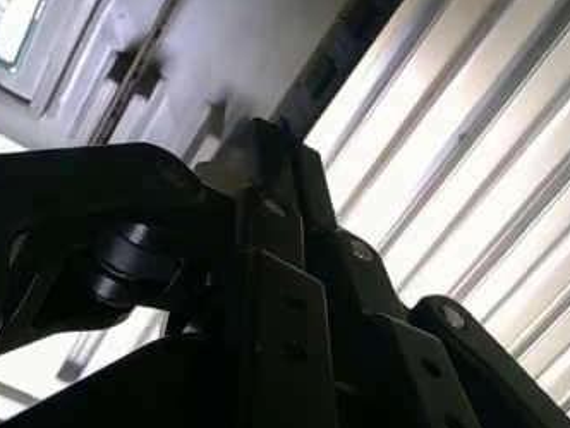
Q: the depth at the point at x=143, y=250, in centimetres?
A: 11 centimetres
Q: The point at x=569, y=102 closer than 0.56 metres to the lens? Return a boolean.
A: True
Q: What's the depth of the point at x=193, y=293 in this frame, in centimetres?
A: 11 centimetres
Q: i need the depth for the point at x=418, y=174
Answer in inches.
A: 10 inches
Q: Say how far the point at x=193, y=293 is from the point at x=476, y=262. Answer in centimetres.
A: 18 centimetres
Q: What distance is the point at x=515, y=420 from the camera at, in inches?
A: 4 inches
